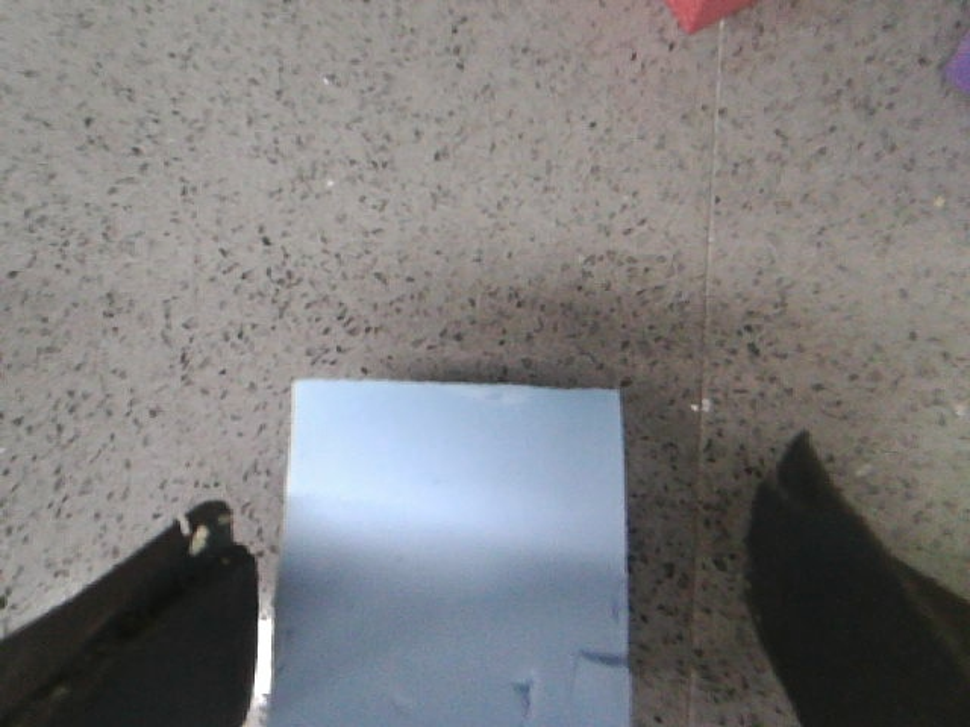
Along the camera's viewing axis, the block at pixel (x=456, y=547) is 13 cm out.
